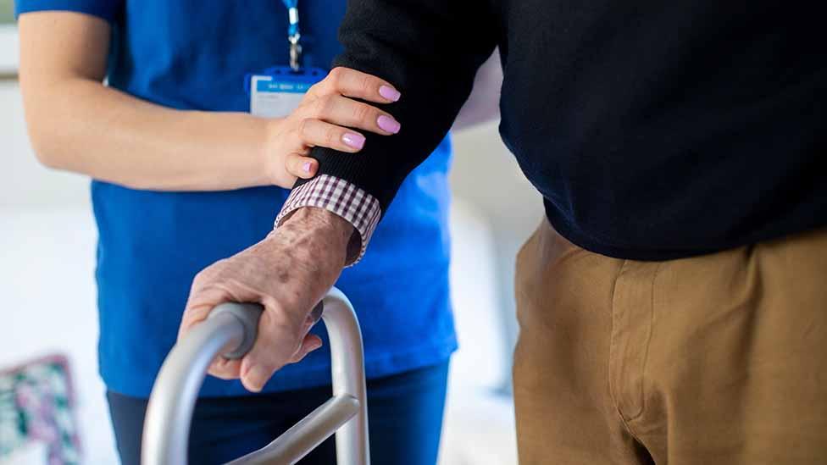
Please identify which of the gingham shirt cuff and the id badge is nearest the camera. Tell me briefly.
I'd say the gingham shirt cuff.
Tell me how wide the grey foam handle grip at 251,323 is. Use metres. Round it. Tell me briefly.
0.03 m or so.
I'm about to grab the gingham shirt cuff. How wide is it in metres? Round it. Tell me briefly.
About 0.08 m, judging by the image.
